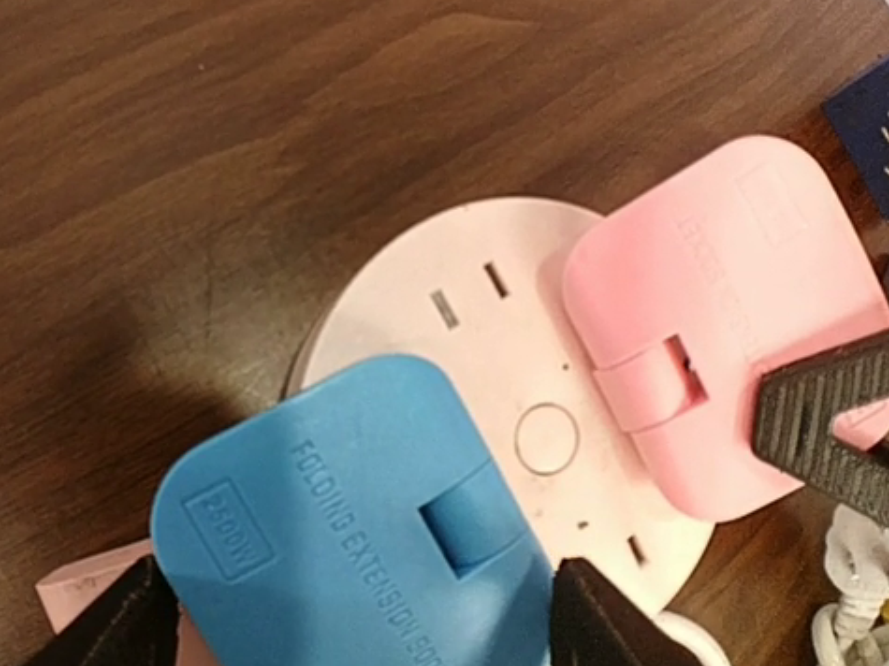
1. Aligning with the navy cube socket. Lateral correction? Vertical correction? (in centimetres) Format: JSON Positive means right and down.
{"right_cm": 20.7, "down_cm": -6.5}
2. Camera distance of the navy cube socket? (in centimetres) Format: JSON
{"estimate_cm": 18.5}
